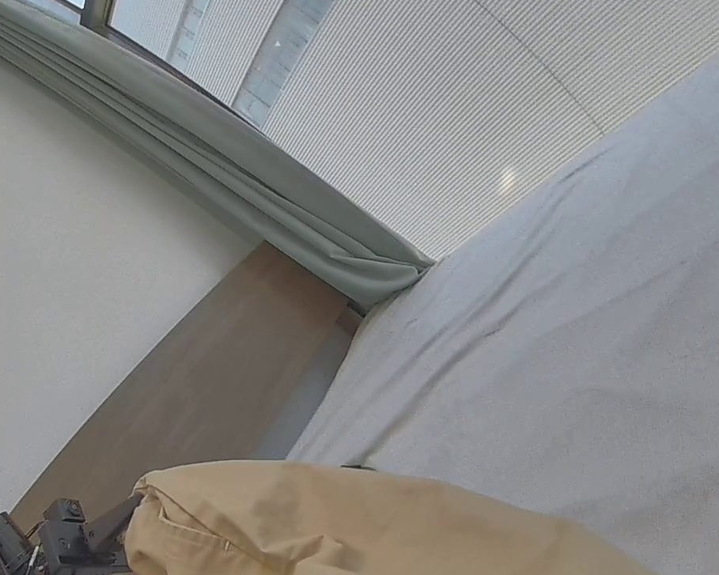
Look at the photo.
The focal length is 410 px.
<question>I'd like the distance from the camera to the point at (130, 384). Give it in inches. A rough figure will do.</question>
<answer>It's about 38 inches away.</answer>
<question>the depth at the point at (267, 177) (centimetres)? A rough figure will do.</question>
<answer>Maybe 134 centimetres.</answer>
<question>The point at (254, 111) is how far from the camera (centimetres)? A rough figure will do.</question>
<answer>Around 139 centimetres.</answer>
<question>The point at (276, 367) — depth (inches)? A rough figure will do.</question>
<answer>The camera is 49 inches from the point at (276, 367).</answer>
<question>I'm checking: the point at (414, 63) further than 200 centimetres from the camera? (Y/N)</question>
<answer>N</answer>
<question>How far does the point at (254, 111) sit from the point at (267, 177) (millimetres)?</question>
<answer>Just about 266 millimetres.</answer>
